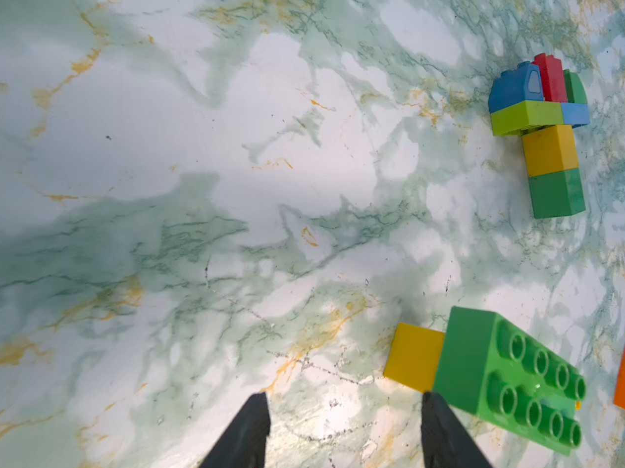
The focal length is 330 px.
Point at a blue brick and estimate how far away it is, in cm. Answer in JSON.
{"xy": [575, 110], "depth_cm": 31.9}
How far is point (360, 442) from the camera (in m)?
0.190
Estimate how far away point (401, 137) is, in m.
0.229
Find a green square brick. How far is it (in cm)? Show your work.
Location: (502, 378)
Edge pixels: (494, 423), (532, 338)
Size in pixels = √((532 - 494)² + (423 - 338)²) = 93 px
Physical size ≈ 3.2 cm
Distance from the camera = focal length × physical size / size in pixels = 330 × 3.2 / 93 = 11.4 cm
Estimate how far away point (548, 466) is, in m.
0.297
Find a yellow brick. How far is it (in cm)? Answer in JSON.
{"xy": [417, 343], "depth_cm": 19.7}
